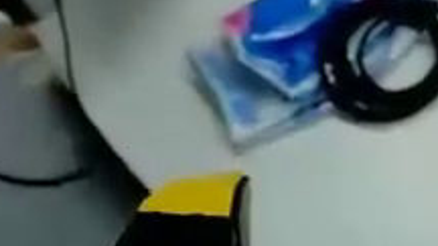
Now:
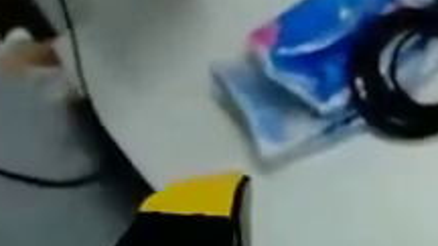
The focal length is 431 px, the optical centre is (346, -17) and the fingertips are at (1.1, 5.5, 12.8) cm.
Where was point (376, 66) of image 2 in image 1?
[344, 53]
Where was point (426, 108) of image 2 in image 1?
[392, 94]
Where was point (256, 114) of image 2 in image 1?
[228, 98]
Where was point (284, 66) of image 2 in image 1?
[256, 51]
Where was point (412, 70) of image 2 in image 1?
[379, 56]
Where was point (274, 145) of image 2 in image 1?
[245, 128]
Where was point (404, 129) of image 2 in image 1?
[370, 113]
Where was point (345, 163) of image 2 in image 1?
[314, 146]
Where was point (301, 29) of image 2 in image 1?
[272, 16]
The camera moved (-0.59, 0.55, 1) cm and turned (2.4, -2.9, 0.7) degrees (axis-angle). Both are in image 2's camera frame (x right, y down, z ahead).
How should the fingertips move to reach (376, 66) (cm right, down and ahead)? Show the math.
In image 1: (344, 53)
Lens distortion: small
Corrected for the turn = (344, 53) rotated by (-2.4, 2.9, -0.7) degrees = (367, 72)
Shift in x = 367 - 376 = -9 px, too small to triangulate
Depth by eye: about 31.1 cm
Right of the camera = (x - centre x) * depth / focal length = (376 - 346) * 31.1 / 431 = 2.2 cm
Down from the camera = (y - centre y) * depth / focal length = (66 - (-17)) * 31.1 / 431 = 6.0 cm
Offset = (right, down, depth) - fingertips = (2.2, 6.0, 31.1) - (1.1, 5.5, 12.8) = (1.1, 0.5, 18.3) cm
Is that point where the fingertips would close? no
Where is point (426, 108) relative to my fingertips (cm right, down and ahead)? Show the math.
In image 1: (392, 94)
Lens distortion: too large to triangulate
Depth by eye: about 28.0 cm
Right of the camera: about 5.4 cm
Down from the camera: about 8.5 cm
Offset = (right, down, depth) - fingertips = (5.4, 8.5, 28.0) - (1.1, 5.5, 12.8) = (4.3, 3.0, 15.2) cm
Is that point where the fingertips would close? no
